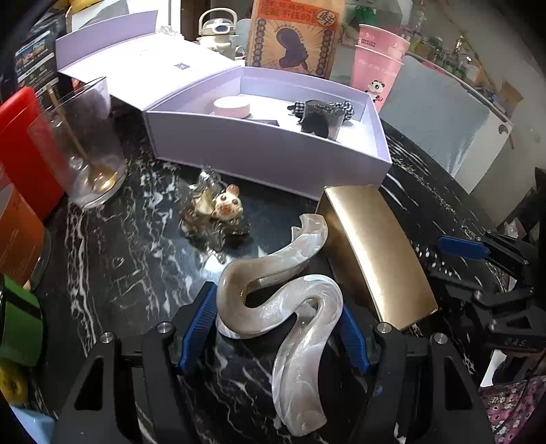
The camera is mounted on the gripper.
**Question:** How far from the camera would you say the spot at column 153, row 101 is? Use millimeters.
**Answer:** 158mm

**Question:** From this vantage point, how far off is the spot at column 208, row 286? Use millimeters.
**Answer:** 108mm

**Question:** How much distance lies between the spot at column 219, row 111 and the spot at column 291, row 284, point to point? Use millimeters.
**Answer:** 238mm

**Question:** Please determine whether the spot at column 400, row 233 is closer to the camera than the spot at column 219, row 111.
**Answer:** yes

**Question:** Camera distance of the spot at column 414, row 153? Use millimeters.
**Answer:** 274mm

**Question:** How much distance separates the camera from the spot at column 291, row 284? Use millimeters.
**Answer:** 97mm

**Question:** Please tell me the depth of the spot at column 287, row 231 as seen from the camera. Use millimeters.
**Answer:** 157mm

